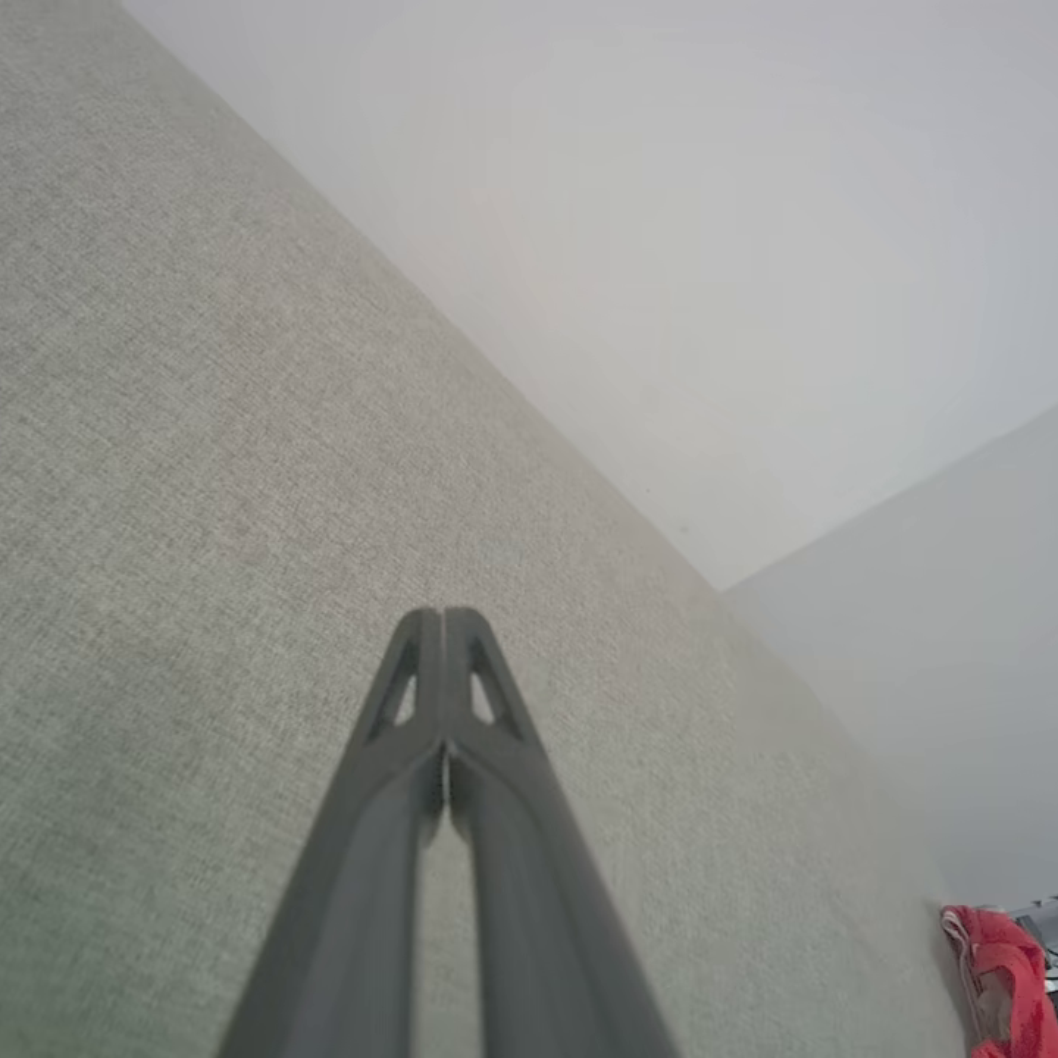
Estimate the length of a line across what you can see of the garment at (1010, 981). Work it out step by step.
True span ~ 4.7 cm
Opposite edges: (966, 991), (1045, 974)
Apparent span = sqrt((1045 - 966)**2 + (991 - 974)**2) = 81 px
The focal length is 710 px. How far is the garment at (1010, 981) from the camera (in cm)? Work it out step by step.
Distance from the camera = focal length * true span / apparent span = 710 * 4.7 / 81 = 41.2 cm
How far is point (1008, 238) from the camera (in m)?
0.50
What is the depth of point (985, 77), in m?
0.44
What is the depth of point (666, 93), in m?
0.48
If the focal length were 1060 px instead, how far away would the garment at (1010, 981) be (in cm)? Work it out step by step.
Distance from the camera = focal length * true span / apparent span = 1060 * 4.7 / 81 = 61.5 cm
